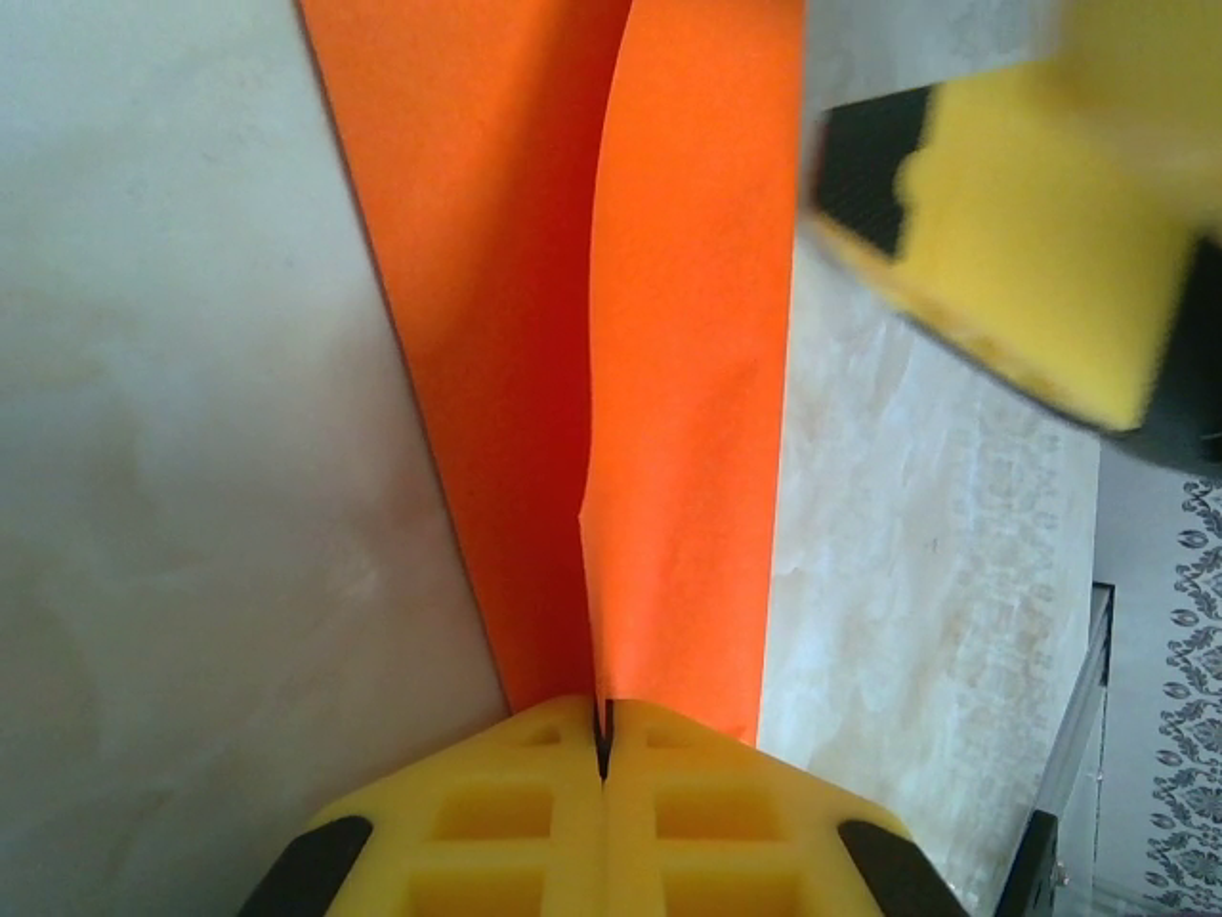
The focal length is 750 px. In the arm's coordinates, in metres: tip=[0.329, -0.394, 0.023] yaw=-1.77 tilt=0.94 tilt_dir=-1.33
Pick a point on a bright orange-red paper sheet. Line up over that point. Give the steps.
Bright orange-red paper sheet: pixel (472, 106)
Where the gripper would land: (575, 728)
Error right in the picture ≈ -0.018 m
Error up in the picture ≈ 0.072 m
Picture right, in the arm's axes = (cos(yaw), sin(yaw)) = (cos(-1.77), sin(-1.77)) = (-0.198, -0.980)
Picture up, in the arm's axes = (-sin(yaw), cos(yaw)) = (0.980, -0.198)
Move = error right * picture right + error up * picture up = -0.018 * (-0.198, -0.980) + 0.072 * (0.980, -0.198) = (0.074, 0.003) m
New position = tip + move = (0.329, -0.394) + (0.074, 0.003) = (0.403, -0.391) m
Length of the move = sqrt(0.074^2 + 0.003^2) = 0.074 m
Lined up already (within 0.02 m)? 0.074 >= 0.02, so no
